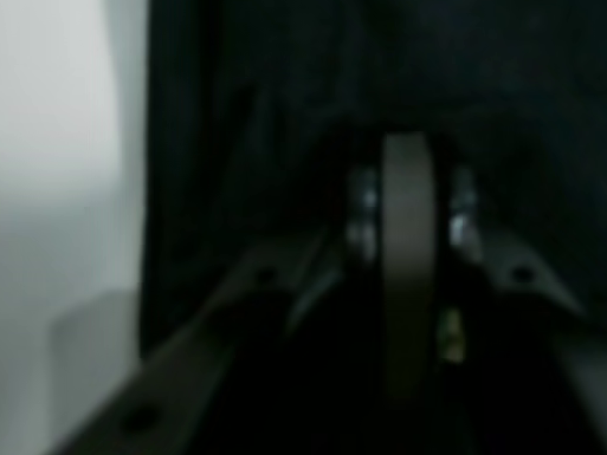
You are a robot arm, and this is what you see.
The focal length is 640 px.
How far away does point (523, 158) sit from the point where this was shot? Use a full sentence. The estimated depth of point (523, 158) from the camera is 12.4 centimeters.
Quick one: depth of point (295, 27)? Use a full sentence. Point (295, 27) appears at a camera distance of 12.4 centimeters.
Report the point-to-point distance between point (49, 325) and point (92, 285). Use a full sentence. A straight line from point (49, 325) to point (92, 285) would be 1.2 centimeters long.
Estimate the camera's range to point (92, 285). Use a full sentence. Point (92, 285) is at a depth of 13.0 centimeters.
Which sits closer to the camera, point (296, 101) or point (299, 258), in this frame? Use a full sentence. In the depth comparison of point (296, 101) and point (299, 258), the closer one is point (299, 258).
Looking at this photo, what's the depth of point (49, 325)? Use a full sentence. Point (49, 325) has a depth from the camera of 13.3 centimeters.
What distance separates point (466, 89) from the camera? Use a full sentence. As far as I can tell, point (466, 89) is 12.3 centimeters from the camera.
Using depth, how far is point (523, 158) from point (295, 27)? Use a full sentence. Point (523, 158) and point (295, 27) are 5.2 centimeters apart.
